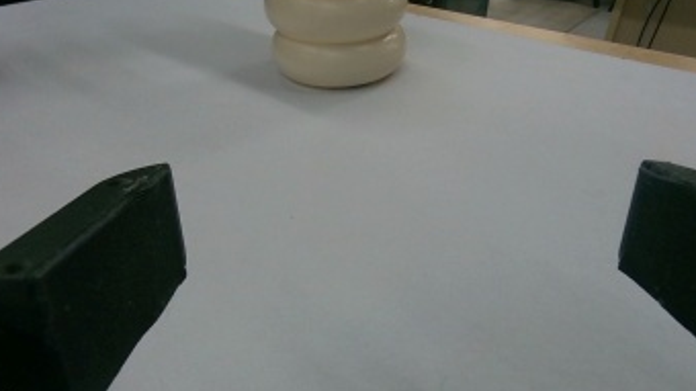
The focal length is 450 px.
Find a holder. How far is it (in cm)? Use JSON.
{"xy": [336, 11], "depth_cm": 28.9}
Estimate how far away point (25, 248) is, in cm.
5.7
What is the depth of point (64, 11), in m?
0.495
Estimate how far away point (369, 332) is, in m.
0.160
